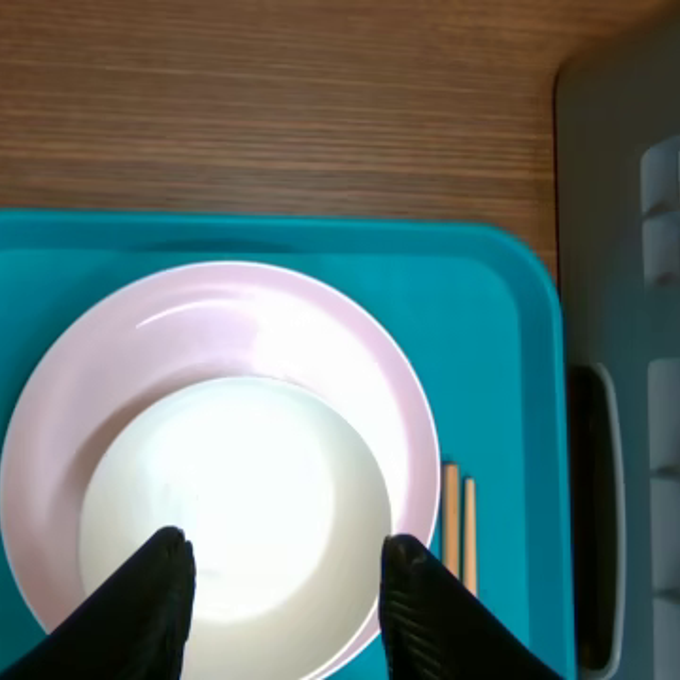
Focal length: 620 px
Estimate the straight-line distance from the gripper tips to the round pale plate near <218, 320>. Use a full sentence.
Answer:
The distance separating the round pale plate near <218, 320> from the fingertips is 17.9 centimetres.
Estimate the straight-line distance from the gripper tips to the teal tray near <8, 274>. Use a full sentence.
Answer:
The distance separating the teal tray near <8, 274> from the fingertips is 21.2 centimetres.
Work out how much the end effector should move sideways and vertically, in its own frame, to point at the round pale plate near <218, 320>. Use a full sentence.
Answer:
In the gripper frame, pointing the fingers straight at the round pale plate near <218, 320> calls for a shift of 3.0 centimetres left and 3.7 centimetres down.
